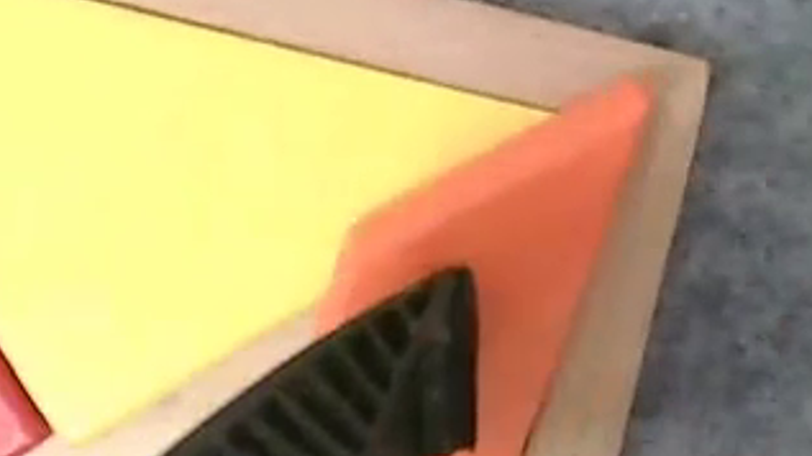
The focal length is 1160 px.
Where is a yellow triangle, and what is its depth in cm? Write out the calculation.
Pixel: (137, 188)
Opposite edges: (41, 412), (140, 14)
Apparent size = √((140 - 41)² + (412 - 14)²) = 410 px
Actual size ≈ 4.6 cm
Depth = focal length · actual size / apparent size = 1160 · 4.6 / 410 = 13.0 cm
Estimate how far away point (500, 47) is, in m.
0.129
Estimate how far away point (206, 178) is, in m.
0.129
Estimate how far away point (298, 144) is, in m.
0.129
